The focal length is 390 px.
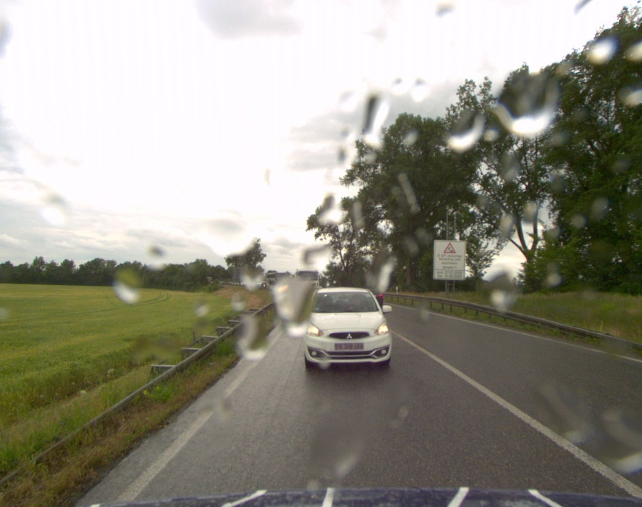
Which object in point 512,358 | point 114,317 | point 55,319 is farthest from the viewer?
point 114,317

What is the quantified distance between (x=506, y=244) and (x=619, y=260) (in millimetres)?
16556

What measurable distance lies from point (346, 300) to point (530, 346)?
5.35 meters

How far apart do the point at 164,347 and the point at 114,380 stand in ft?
13.9

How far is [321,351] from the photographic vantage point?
21.8 ft

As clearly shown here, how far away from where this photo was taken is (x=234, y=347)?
948 cm

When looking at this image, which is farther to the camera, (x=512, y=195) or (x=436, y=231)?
(x=436, y=231)

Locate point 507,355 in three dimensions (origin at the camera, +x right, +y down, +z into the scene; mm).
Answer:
(4215, 2310, 8549)

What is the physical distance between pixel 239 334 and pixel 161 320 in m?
18.5

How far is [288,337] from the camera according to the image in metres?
12.6

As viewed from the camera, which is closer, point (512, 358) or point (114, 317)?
point (512, 358)

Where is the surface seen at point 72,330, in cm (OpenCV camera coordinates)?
(-1317, 415, 2105)

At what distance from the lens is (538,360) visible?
318 inches

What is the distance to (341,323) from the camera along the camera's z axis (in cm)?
701

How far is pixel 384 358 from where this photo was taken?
7.06m

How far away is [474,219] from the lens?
64.3 meters

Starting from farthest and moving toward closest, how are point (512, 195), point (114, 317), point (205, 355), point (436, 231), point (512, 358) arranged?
point (436, 231) > point (512, 195) > point (114, 317) > point (512, 358) > point (205, 355)

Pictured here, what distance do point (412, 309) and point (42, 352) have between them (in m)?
18.5

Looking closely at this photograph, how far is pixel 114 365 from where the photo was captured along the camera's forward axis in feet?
37.3

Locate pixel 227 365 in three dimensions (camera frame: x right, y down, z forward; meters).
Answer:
(-1.87, 2.29, 7.84)

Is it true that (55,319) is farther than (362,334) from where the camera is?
Yes

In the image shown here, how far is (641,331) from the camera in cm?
1348

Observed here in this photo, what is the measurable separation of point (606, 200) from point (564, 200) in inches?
258
